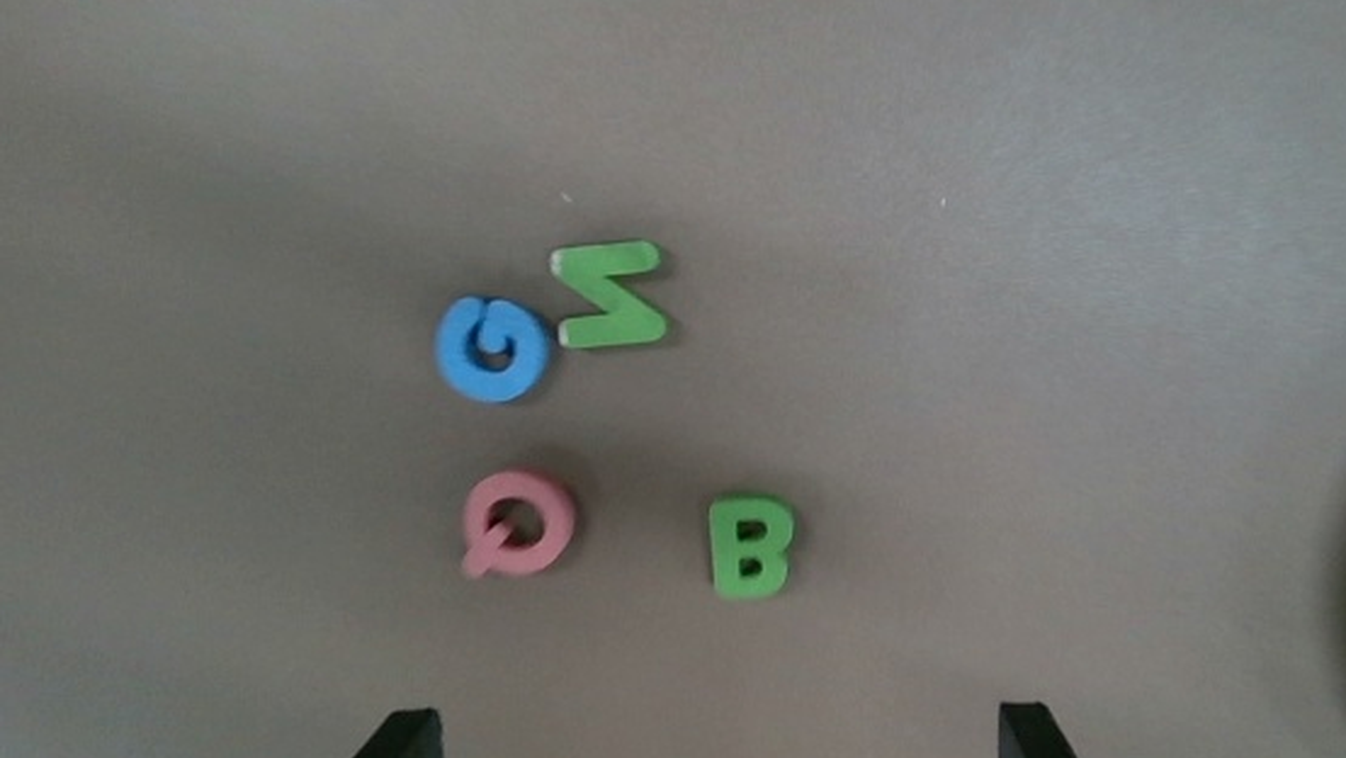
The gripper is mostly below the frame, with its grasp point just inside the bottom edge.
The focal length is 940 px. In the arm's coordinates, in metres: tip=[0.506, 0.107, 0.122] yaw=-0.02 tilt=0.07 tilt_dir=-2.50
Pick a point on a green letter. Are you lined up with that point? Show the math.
Green letter: pixel (754, 523)
Going straight down, the gripper lands at: (765, 514)
Error right in the picture: about -0.004 m
Error up in the picture: about -0.005 m
Picture right, in the arm's axes = (cos(yaw), sin(yaw)) = (cos(-0.02), sin(-0.02)) = (1.000, -0.020)
Picture up, in the arm's axes = (-sin(yaw), cos(yaw)) = (0.020, 1.000)
Move = error right * picture right + error up * picture up = -0.004 * (1.000, -0.020) + (-0.005) * (0.020, 1.000) = (-0.004, -0.005) m
Goal = tip + move = (0.506, 0.107) + (-0.004, -0.005) = (0.502, 0.102) m
Length of the move = sqrt((-0.004)^2 + (-0.005)^2) = 0.006 m
Lined up (within 0.02 m)? 0.006 < 0.02, so yes
